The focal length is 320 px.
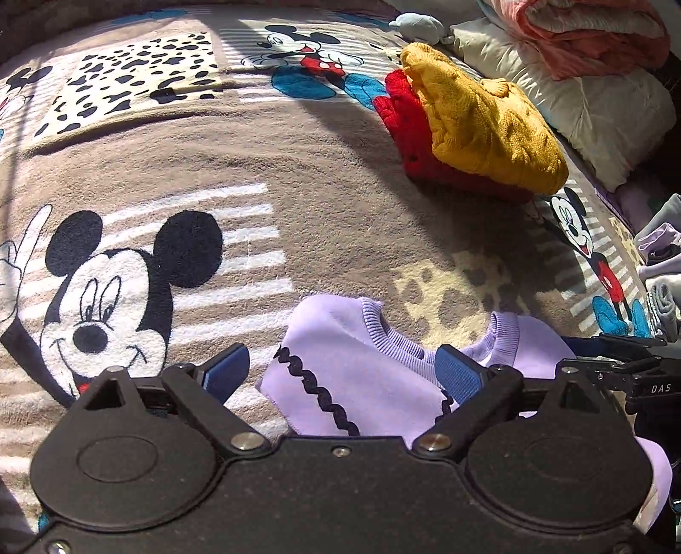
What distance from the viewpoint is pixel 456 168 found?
0.957 feet

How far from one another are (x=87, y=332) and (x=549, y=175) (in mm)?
457

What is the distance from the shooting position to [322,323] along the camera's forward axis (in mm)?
192

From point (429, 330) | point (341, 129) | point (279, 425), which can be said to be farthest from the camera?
point (341, 129)

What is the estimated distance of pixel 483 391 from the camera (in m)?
0.077

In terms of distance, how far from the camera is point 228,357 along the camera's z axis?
0.397 ft

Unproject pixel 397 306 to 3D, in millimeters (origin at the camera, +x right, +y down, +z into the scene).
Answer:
(43, 24, 245)

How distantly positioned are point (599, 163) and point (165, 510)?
2.821 ft

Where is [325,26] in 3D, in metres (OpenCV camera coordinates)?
(-0.039, -0.572, 0.569)

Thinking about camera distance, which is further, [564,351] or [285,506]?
[564,351]

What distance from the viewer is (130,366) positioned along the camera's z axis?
0.164m

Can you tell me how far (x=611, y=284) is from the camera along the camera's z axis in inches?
14.82

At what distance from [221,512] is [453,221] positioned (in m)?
0.320

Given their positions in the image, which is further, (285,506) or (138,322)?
(138,322)

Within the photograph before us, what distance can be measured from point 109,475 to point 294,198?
249 mm

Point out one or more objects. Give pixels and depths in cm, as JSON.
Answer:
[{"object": "cartoon-mouse blanket", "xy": [298, 179], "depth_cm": 27.7}]

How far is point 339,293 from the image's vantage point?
234 mm

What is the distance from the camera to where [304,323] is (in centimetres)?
19.1
